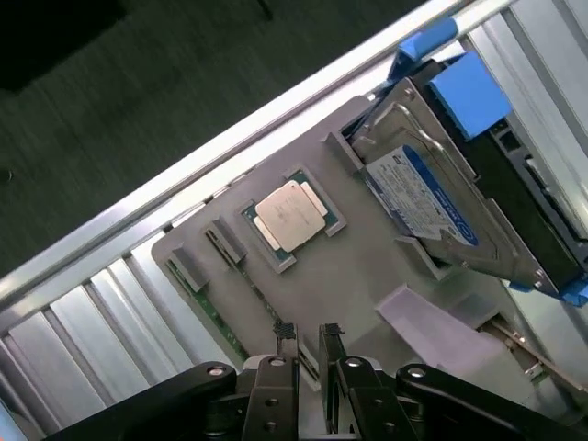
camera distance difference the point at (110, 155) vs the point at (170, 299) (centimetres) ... 83
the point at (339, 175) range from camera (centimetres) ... 28
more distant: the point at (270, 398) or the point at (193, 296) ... point at (193, 296)
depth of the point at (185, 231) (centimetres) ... 28
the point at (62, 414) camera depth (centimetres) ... 29
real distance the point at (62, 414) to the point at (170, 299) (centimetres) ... 13
